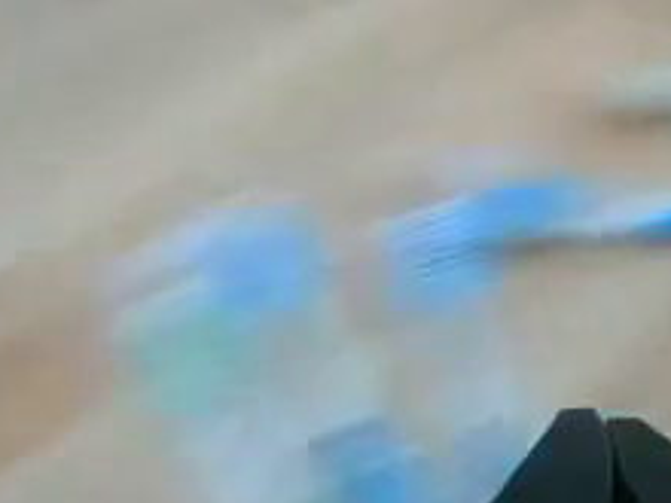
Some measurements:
What's the z-distance of the point at (x=138, y=248) from the camera (centimeters)? -> 28.8
Guess how far the point at (x=382, y=318) is from the lens. Answer in centimeters. -> 29.9
What distance separates the point at (x=41, y=315) from the point at (x=306, y=403) (centimeters)? -> 7.4
how far away is the point at (x=187, y=53) from the camera in this shot
Answer in centimeters. -> 31.0
